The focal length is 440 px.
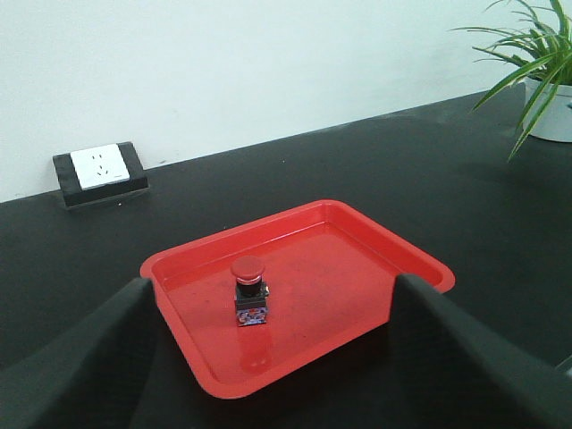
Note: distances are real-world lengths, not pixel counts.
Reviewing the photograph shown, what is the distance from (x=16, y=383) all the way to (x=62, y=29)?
81.9cm

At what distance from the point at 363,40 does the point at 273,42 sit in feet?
0.823

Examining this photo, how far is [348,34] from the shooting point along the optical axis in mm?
1049

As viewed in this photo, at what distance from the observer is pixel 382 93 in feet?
3.877

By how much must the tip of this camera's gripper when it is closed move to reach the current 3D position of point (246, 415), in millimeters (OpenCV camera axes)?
(-30, 175, 291)

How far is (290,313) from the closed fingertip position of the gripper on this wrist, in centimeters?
41.9

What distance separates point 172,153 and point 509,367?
91.7 centimetres

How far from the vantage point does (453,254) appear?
0.628 m

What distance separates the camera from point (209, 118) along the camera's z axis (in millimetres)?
956

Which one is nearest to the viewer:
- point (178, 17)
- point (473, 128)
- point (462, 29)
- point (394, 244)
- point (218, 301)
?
point (218, 301)

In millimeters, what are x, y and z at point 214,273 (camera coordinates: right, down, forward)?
(-86, 108, 597)

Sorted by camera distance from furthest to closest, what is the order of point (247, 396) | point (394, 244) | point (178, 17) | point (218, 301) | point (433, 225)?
point (178, 17) > point (433, 225) > point (394, 244) > point (218, 301) > point (247, 396)

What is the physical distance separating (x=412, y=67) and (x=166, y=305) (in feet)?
3.191

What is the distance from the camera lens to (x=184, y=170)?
91.6 cm

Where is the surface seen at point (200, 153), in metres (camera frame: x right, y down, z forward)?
(-0.172, -0.091, 0.979)

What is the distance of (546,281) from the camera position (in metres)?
0.572

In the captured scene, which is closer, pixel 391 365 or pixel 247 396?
pixel 247 396

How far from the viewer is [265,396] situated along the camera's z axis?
1.404ft

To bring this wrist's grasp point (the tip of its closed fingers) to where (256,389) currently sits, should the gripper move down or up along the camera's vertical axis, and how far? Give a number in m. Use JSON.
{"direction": "down", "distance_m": 0.146}

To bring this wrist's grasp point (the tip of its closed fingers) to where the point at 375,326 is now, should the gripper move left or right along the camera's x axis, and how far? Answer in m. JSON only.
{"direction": "right", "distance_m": 0.103}

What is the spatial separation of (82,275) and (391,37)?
90.8 centimetres

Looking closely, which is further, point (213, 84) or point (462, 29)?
point (462, 29)

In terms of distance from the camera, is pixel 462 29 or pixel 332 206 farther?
pixel 462 29

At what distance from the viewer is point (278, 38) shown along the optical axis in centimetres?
96.3

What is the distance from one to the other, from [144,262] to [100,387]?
1.890 feet

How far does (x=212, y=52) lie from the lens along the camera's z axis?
35.45 inches

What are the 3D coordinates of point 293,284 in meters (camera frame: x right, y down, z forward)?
(0.020, 0.117, 0.571)
